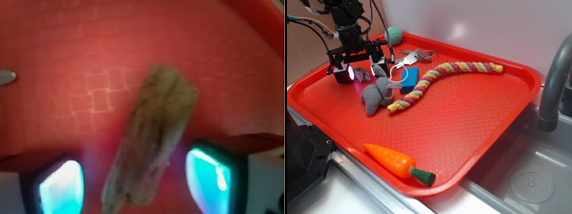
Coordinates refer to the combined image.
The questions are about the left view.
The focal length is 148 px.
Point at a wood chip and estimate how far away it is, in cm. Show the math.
Location: (152, 143)
Opposite edges: (127, 203), (177, 70)
Span in the image = sqrt((177 - 127)^2 + (203 - 70)^2) = 142 px
Physical span: about 6.6 cm
Depth = focal length * physical span / span in the image = 148 * 6.6 / 142 = 6.9 cm
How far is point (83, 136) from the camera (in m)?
0.066
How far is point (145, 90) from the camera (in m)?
0.066
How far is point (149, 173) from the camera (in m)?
0.065
